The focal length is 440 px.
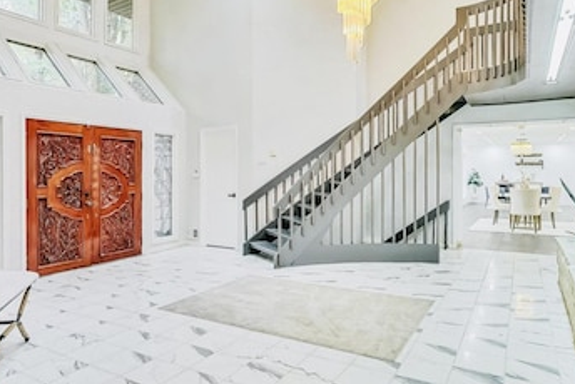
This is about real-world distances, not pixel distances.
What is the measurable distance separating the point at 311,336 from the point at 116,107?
4.50 m

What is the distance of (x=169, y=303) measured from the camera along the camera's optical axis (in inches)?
175

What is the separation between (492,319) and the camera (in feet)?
12.9

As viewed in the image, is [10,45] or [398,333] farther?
[10,45]

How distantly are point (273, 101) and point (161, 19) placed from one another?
107 inches

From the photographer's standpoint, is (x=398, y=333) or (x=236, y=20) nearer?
(x=398, y=333)

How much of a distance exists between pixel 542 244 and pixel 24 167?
304 inches

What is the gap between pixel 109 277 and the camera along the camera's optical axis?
548 centimetres

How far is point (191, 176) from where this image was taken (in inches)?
297

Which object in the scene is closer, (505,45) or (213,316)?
(213,316)

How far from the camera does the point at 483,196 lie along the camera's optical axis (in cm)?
1683

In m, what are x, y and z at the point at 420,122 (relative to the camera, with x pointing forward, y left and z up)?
(6.03, -1.81, 0.98)

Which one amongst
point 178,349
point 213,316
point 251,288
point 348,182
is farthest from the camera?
point 348,182

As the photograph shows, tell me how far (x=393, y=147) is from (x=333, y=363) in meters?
3.73

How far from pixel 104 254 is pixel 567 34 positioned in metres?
6.02

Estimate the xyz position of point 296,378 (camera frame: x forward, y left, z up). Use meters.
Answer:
(2.90, -0.05, -1.11)

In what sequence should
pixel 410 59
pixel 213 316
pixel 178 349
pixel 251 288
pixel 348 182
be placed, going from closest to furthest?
pixel 178 349 < pixel 213 316 < pixel 251 288 < pixel 348 182 < pixel 410 59

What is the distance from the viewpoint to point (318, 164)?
248 inches

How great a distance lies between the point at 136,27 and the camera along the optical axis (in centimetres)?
748

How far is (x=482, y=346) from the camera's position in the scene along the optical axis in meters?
3.37

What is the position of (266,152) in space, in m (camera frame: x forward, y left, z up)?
(6.96, 0.34, 0.66)

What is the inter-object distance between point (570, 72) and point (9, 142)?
6595mm

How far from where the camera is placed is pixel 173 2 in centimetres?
740
